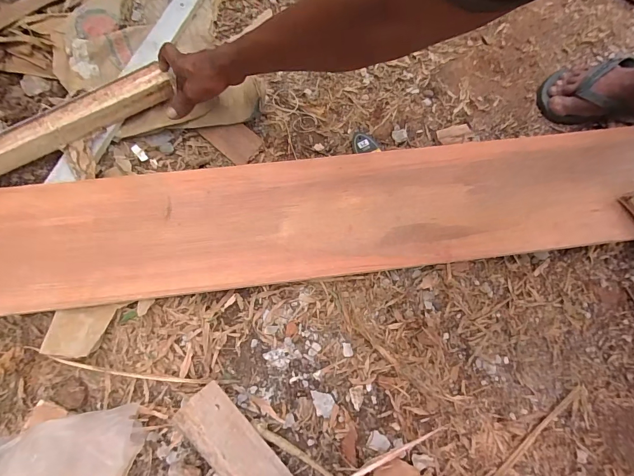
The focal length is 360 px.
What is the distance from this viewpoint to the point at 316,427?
1.460ft

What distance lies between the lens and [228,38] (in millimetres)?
682

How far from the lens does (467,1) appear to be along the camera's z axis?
26.0cm

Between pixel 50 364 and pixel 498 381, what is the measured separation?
1.929 ft

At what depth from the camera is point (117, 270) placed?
485mm

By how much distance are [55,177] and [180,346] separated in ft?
1.082

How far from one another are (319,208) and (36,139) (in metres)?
0.416

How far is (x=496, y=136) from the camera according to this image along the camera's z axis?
0.608 m

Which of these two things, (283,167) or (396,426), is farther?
(283,167)

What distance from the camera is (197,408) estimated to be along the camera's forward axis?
0.395 metres

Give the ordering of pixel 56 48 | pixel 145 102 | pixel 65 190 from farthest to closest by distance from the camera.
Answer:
pixel 56 48 → pixel 145 102 → pixel 65 190

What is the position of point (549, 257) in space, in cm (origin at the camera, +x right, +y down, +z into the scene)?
(34.3, 2.9, 52.9)

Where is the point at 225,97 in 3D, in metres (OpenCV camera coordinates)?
(-0.149, -0.229, 0.590)

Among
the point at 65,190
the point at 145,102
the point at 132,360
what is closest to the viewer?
the point at 132,360

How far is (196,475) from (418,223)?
42.5cm

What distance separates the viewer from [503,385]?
470 millimetres

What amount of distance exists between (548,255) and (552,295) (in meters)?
0.059

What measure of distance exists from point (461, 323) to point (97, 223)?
0.522 meters

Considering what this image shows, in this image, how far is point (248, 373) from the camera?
0.471m

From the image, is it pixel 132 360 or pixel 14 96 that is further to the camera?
pixel 14 96

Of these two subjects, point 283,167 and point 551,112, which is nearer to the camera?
point 283,167

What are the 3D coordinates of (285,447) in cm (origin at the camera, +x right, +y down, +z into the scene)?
(-3.8, 25.0, 43.1)

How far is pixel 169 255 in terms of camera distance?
496 millimetres
